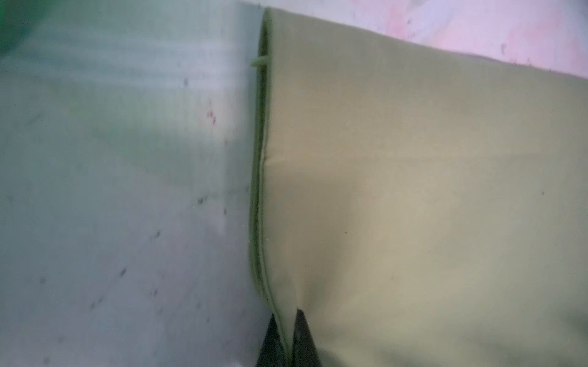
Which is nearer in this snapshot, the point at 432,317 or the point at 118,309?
the point at 118,309

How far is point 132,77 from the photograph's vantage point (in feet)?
0.260

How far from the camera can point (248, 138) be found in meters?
0.089

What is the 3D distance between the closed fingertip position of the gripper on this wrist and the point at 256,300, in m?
0.015

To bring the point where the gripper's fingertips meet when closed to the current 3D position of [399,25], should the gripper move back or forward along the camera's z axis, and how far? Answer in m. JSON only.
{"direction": "forward", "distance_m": 0.020}

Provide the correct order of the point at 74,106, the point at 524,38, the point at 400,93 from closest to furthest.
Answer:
the point at 74,106
the point at 400,93
the point at 524,38

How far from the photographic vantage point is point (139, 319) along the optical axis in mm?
82

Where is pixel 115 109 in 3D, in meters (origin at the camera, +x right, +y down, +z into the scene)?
(-0.065, -0.031, 0.078)

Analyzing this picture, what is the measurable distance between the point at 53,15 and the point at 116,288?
9.4 centimetres

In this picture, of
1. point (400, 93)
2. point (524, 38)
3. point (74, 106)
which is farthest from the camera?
point (524, 38)

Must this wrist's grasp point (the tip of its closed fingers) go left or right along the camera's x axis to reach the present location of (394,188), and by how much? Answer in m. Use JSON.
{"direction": "right", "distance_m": 0.051}

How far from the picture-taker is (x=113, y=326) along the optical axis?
8.0 cm

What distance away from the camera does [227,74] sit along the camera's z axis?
3.49 inches

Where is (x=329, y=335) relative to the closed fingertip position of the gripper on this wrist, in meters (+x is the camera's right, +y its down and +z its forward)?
(0.021, 0.011, 0.006)

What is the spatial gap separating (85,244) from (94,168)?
27 mm

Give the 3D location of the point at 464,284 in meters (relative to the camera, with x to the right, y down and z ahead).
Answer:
(0.095, 0.043, 0.110)

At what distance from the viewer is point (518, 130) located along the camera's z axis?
4.98 inches

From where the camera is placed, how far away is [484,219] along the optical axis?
113 mm

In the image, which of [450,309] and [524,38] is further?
[524,38]

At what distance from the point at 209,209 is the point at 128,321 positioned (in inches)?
1.99

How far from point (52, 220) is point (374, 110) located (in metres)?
0.133

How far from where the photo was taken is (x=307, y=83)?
0.086 metres

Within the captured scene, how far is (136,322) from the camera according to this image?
82 mm

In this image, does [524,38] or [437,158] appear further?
[524,38]

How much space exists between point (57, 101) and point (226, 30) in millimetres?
67

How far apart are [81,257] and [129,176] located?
32 mm

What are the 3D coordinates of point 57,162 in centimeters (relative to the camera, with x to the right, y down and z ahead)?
(-8.2, -1.2, 7.3)
